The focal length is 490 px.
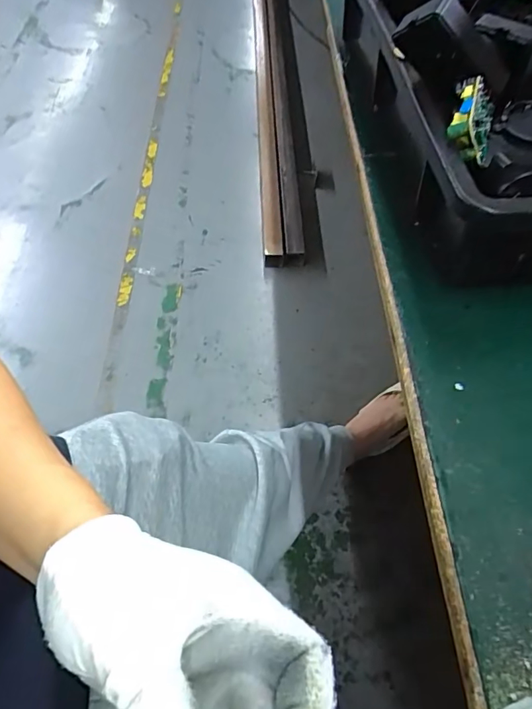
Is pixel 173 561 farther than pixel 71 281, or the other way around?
pixel 71 281

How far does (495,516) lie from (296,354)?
91.5cm

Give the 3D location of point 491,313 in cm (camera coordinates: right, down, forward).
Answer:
(14.9, -2.7, 32.1)

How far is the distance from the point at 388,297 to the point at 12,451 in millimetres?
248

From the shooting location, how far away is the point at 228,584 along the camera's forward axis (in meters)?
0.19

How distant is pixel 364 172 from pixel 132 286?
94.8 centimetres

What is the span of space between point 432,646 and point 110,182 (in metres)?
1.41

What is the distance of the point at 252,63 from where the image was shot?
74.38 inches

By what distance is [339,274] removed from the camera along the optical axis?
1282 millimetres

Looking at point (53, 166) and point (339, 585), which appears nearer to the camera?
point (339, 585)

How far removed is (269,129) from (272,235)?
400mm

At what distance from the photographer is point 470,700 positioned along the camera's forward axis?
206 mm

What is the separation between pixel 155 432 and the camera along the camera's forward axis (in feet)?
1.72

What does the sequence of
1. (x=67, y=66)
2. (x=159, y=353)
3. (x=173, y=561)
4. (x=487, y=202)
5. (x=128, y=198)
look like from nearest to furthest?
(x=173, y=561), (x=487, y=202), (x=159, y=353), (x=128, y=198), (x=67, y=66)

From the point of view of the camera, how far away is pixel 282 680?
0.544 ft

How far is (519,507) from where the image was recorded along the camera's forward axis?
24.8 cm

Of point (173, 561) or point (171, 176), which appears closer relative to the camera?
point (173, 561)

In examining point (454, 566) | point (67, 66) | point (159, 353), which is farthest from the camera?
point (67, 66)

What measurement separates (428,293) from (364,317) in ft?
2.81

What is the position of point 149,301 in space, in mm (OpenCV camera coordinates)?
(-292, -134, 1224)

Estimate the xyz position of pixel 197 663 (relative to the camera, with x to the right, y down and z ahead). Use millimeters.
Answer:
(-26, 117, 185)

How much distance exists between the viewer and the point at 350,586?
2.917 ft

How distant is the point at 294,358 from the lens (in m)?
1.15
